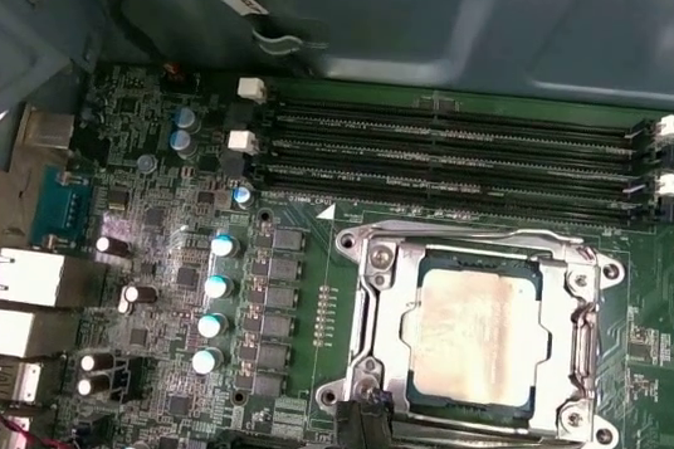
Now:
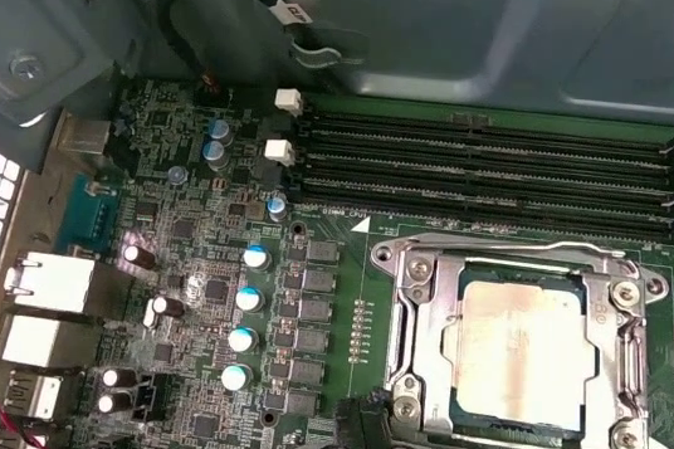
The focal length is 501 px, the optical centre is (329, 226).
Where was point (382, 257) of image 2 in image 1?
[347, 244]
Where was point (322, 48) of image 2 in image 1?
[283, 36]
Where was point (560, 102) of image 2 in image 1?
[527, 85]
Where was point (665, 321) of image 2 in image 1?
[620, 305]
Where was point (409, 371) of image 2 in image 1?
[369, 354]
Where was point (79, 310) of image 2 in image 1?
[52, 303]
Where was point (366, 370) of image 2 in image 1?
[330, 353]
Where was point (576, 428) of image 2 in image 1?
[526, 407]
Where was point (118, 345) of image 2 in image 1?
[96, 330]
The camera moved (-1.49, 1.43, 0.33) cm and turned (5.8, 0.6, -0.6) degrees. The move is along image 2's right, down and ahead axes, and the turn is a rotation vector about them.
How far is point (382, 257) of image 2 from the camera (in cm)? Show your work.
In image 1: (347, 244)
Lens distortion: small
Corrected for the turn = (347, 244) rotated by (-5.8, -0.6, 0.6) degrees = (341, 295)
Parallax in x = 341 - 382 = -41 px
Pixels from centre = 341 - 329 = 12 px
Depth = (focal length × move right - pixels from centre × move ahead) / parallax = (501 × (-1.49) - 12 × 0.33) / (-41) = (-746.49 - 3.96) / (-41) = -750.45 / (-41) = 18.3 cm
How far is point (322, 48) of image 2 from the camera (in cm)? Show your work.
In image 1: (283, 36)
Lens distortion: small
Corrected for the turn = (283, 36) rotated by (-5.8, -0.6, 0.6) degrees = (281, 91)
Parallax in y = 91 - 48 = 43 px
Pixels from centre = 91 - 226 = -135 px
Depth = (focal length × move down - pixels from centre × move ahead) / parallax = (501 × 1.43 - (-135) × 0.33) / 43 = (716.43 - (-44.55)) / 43 = 760.98 / 43 = 17.7 cm
